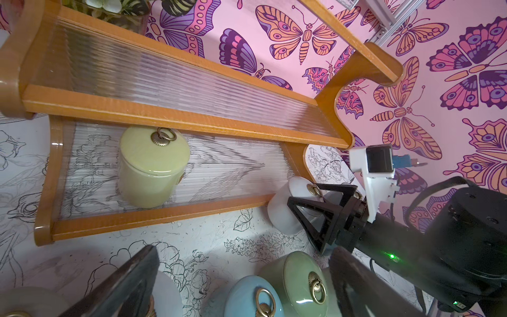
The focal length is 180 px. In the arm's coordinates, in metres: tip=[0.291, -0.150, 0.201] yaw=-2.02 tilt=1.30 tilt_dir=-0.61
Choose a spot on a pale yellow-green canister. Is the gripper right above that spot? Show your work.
Pale yellow-green canister: pixel (154, 150)
Going straight down, the gripper lands at: (168, 307)
Gap right in the image ≈ -0.073 m
Gap up in the image ≈ 0.118 m
Image right, in the arm's axes = (cos(yaw), sin(yaw)) = (cos(-2.02), sin(-2.02)) = (-0.434, -0.901)
Image up, in the arm's axes = (-sin(yaw), cos(yaw)) = (0.901, -0.434)
Move = gap right × image right + gap up × image up = -0.073 × (-0.434, -0.901) + 0.118 × (0.901, -0.434) = (0.138, 0.015) m
Goal = tip + move = (0.291, -0.150) + (0.138, 0.015) = (0.429, -0.135) m
Distance to move = √(0.138² + 0.015²) = 0.139 m
Lined up (within 0.02 m)? 0.139 ≥ 0.02, so no
